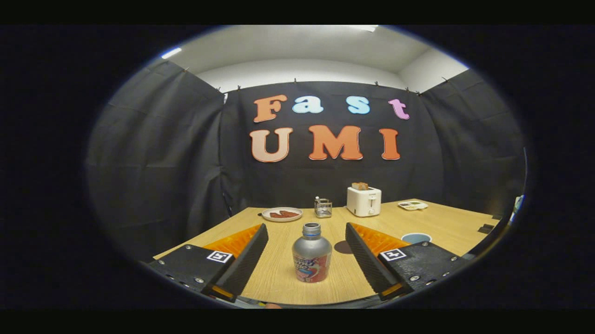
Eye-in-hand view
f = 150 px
Please identify which of the toaster at 363,201 and the dark coaster at 343,247 is nearest the camera.
=> From the camera's viewpoint, the closer of the toaster at 363,201 and the dark coaster at 343,247 is the dark coaster.
From where the camera is, is pixel 348,279 the more distant one compared to the plate at 281,214? (yes/no)
=> no
Checking: how far is pixel 324,143 from my camera right now?
=> From the lens, pixel 324,143 is about 852 millimeters away.
Tell me which of the bench at 418,222 and the bottle at 311,253 is more distant from the lens.
=> Between the bench at 418,222 and the bottle at 311,253, the more distant from the lens is the bench.
quick q: pixel 237,110 under 500 millimeters from the cam? (yes/no)
=> no
Pixel 390,253 or pixel 308,171: which one is farther away from the camera?
=> Of pixel 390,253 and pixel 308,171, the more remote from the camera is pixel 308,171.
Is distance camera to pixel 419,149 smaller than 400 millimeters? (yes/no)
=> no
